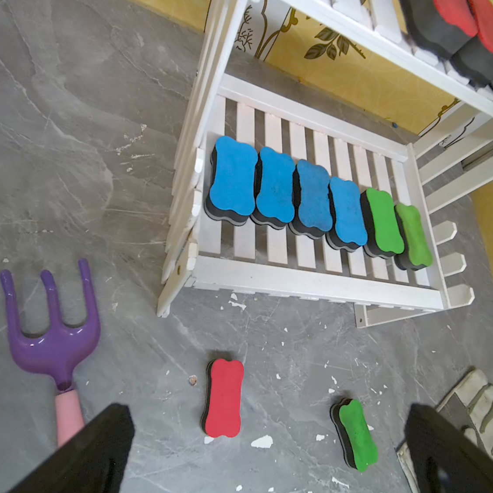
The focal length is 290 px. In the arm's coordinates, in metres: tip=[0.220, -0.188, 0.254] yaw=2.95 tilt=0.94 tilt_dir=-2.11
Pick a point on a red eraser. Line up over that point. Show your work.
Red eraser: pixel (223, 420)
Where the gripper would land: (162, 397)
Gap right in the picture ≈ 0.060 m
Gap up in the picture ≈ -0.022 m
Picture right, in the arm's axes = (cos(yaw), sin(yaw)) = (cos(2.95), sin(2.95)) = (-0.982, 0.190)
Picture up, in the arm's axes = (-sin(yaw), cos(yaw)) = (-0.190, -0.982)
Move = gap right × picture right + gap up × picture up = 0.060 × (-0.982, 0.190) + (-0.022) × (-0.190, -0.982) = (-0.055, 0.033) m
New position = tip + move = (0.220, -0.188) + (-0.055, 0.033) = (0.165, -0.155) m
Length of the move = √((-0.055)² + 0.033²) = 0.064 m
Lined up before moving (within 0.02 m)? 0.064 ≥ 0.02, so no
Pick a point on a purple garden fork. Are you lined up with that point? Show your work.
Purple garden fork: pixel (50, 355)
Where the gripper would land: (162, 397)
Gap right in the picture ≈ -0.106 m
Gap up in the picture ≈ 0.035 m
Picture right, in the arm's axes = (cos(yaw), sin(yaw)) = (cos(2.95), sin(2.95)) = (-0.982, 0.190)
Picture up, in the arm's axes = (-sin(yaw), cos(yaw)) = (-0.190, -0.982)
Move = gap right × picture right + gap up × picture up = -0.106 × (-0.982, 0.190) + 0.035 × (-0.190, -0.982) = (0.097, -0.055) m
New position = tip + move = (0.220, -0.188) + (0.097, -0.055) = (0.317, -0.243) m
Length of the move = √(0.097² + (-0.055)²) = 0.112 m
Lined up (within 0.02 m)? 0.112 ≥ 0.02, so no
